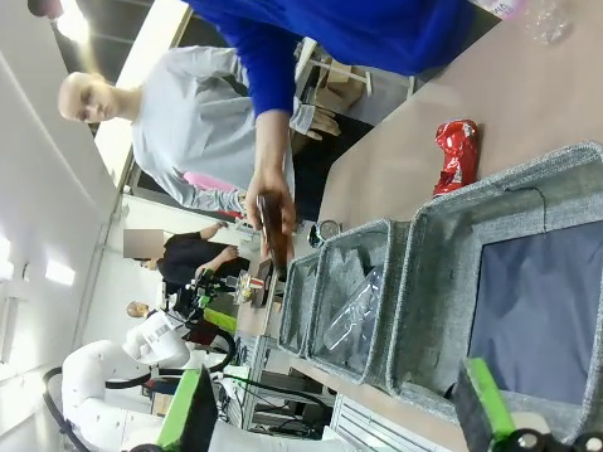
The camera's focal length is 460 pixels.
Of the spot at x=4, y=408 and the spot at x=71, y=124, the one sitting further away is the spot at x=71, y=124.
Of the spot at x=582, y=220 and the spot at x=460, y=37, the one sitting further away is the spot at x=460, y=37.
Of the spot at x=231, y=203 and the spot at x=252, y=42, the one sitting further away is the spot at x=231, y=203.
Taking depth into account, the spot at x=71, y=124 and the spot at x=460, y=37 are 12.7 feet apart.
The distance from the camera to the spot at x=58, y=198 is 12.2 feet.
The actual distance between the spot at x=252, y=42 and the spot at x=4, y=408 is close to 11.5 feet.
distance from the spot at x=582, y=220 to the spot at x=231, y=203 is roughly 4.1 feet
